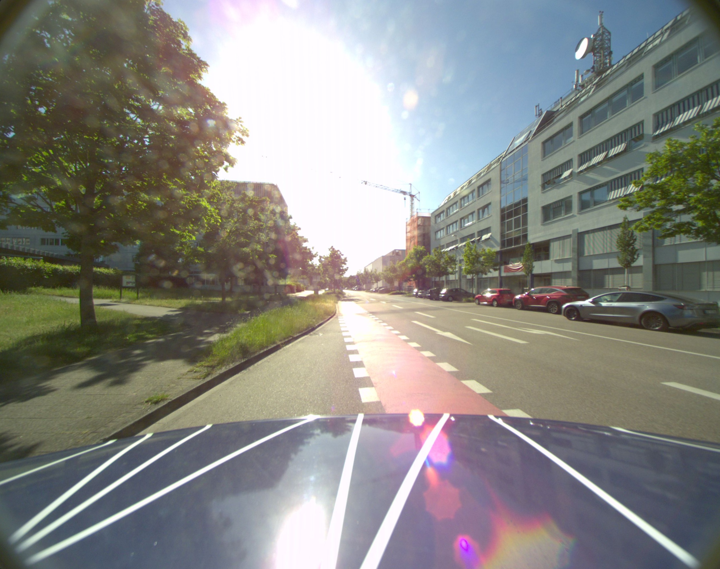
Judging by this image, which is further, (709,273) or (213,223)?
(709,273)

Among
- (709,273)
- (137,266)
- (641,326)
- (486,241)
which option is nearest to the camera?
(641,326)

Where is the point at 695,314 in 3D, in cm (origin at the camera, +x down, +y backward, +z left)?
(89, -824, -1088)

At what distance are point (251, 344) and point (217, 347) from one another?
0.78 metres

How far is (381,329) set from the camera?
1026 centimetres

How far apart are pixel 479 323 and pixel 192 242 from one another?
454 inches

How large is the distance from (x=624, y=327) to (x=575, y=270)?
16.4 m

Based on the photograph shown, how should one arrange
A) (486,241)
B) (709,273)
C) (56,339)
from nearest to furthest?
(56,339) < (709,273) < (486,241)

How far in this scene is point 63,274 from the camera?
20.5 meters

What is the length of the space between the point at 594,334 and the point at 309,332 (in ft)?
32.4

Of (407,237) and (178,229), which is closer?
(178,229)

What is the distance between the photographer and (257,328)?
25.3 ft

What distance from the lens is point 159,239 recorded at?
7.80 metres

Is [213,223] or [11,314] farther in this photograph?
[11,314]

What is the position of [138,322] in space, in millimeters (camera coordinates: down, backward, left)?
(1356, -9878, 8711)

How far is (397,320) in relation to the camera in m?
12.8

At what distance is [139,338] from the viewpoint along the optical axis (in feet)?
23.6

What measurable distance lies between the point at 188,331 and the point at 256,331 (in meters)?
3.44

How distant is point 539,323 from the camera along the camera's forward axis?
11480 millimetres

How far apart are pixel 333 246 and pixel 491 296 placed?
1051 inches

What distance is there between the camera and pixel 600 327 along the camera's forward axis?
1062cm

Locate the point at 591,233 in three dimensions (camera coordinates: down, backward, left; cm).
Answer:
(-475, -2239, -2037)

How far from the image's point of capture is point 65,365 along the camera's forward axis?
476 cm
